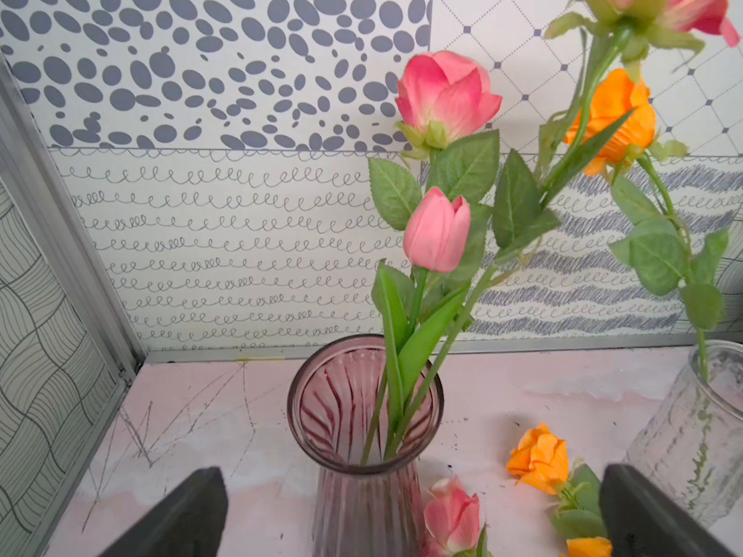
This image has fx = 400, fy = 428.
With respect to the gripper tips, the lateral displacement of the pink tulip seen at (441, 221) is 0.7 inches right.
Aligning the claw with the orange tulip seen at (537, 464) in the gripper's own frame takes 4.9 inches right and 10.3 inches down.
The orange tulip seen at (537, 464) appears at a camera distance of 15.8 inches.
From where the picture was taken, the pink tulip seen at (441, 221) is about 8.9 inches away.
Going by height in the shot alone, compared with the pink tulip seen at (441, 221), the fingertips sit lower.
